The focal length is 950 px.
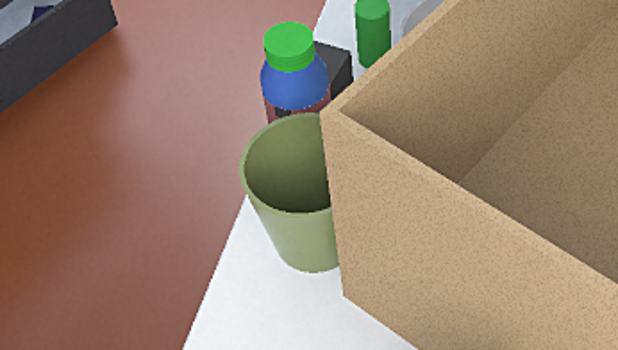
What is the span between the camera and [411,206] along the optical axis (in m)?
0.444

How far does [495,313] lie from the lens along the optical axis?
45.6 cm

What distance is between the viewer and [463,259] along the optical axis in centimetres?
44.3

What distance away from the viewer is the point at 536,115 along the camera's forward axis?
64.7 cm
